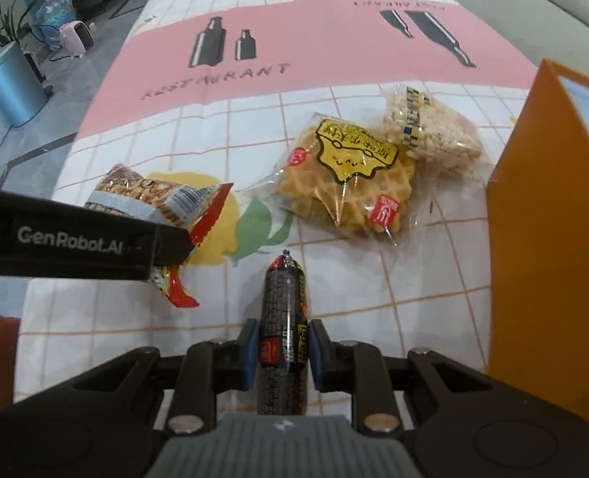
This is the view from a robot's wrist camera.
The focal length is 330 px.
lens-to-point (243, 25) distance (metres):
0.40
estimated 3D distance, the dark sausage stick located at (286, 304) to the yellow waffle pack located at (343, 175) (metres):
0.09
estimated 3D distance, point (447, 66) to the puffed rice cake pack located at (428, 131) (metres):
0.19
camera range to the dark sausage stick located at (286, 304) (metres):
0.13
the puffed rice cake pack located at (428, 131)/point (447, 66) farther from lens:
point (447, 66)
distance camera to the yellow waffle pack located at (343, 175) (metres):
0.19
